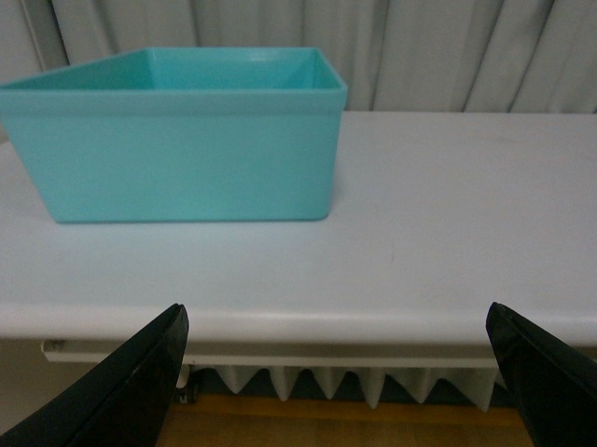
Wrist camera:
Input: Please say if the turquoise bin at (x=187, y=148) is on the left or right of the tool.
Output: left
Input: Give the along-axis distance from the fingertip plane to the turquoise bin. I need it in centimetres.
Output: 20.5
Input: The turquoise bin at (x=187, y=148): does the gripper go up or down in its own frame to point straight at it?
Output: down
